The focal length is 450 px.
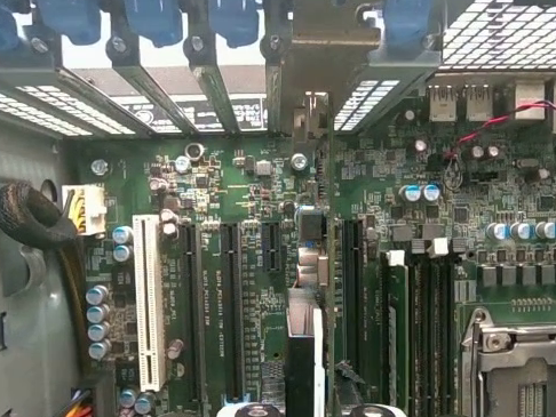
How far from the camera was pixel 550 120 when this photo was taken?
20.5cm

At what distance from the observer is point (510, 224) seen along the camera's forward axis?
0.231m

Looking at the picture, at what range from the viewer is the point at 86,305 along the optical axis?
22.5 cm

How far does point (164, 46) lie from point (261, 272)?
135mm

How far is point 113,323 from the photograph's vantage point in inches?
8.91

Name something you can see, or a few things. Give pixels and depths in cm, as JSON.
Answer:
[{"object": "gpu", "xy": [304, 416], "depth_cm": 11.2}, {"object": "motherboard", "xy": [436, 255], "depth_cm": 21.4}, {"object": "silver bracket", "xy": [309, 38], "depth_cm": 11.5}, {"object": "bare CPU socket", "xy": [527, 386], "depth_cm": 22.8}]

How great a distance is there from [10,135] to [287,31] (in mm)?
127

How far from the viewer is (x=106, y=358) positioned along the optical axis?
0.224 metres

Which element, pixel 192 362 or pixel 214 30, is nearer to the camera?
pixel 214 30

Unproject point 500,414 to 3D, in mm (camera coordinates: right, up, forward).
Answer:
(117, -108, 227)

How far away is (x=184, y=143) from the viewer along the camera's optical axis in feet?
0.754

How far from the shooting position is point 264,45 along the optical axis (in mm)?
122

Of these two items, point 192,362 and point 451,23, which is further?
point 192,362

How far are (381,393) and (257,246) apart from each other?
9.9 cm

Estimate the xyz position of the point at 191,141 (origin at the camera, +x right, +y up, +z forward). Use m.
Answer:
(-0.043, 0.034, 0.230)

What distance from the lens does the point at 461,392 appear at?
226 millimetres

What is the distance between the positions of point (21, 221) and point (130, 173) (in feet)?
0.230
